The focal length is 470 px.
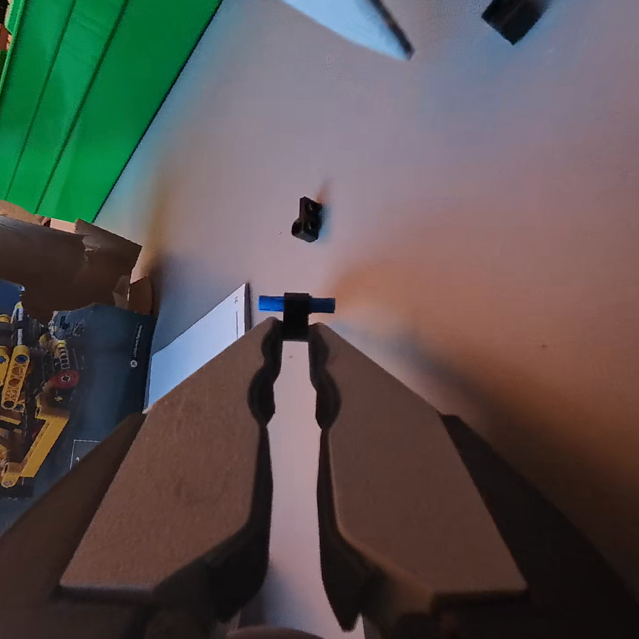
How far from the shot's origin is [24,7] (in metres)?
0.305

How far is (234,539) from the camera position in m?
0.066

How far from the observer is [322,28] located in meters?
0.228

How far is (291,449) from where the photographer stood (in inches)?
6.88

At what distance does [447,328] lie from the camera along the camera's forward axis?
13.7cm

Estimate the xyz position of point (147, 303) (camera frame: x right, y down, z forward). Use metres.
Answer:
(-0.117, -0.008, 0.311)

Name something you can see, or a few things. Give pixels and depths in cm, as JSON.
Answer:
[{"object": "grey table", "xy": [587, 233], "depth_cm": 11.7}, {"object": "green bin", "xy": [88, 51], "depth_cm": 33.6}, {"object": "blue pin", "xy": [271, 304], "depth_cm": 14.6}]

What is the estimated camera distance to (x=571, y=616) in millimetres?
59

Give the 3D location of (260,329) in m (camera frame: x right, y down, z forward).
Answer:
(-0.016, 0.004, 0.123)

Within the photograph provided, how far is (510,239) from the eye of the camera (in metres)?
0.131

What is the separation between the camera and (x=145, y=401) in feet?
0.942

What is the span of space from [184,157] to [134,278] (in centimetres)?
9.4
